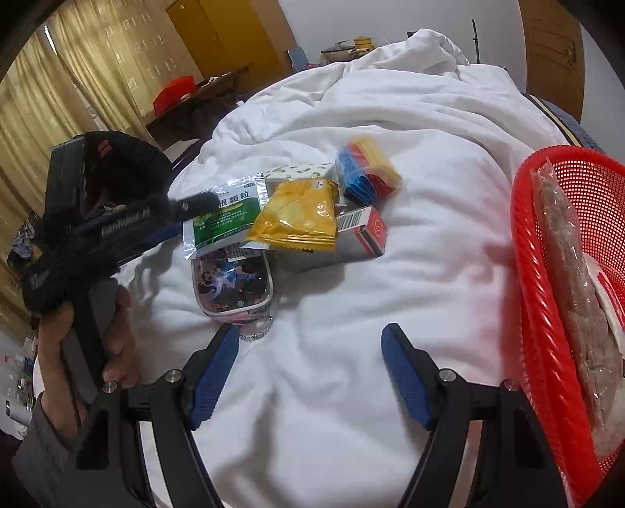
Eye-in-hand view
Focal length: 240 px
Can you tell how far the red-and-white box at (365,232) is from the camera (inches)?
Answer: 6 in
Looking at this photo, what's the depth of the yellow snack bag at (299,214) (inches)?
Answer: 7 in
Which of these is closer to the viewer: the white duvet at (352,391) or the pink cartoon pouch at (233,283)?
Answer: the white duvet
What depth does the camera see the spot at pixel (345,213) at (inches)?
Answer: 7 in
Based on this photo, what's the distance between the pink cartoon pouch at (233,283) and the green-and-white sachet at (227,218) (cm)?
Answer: 5 cm
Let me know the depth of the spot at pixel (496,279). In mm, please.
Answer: 138 mm
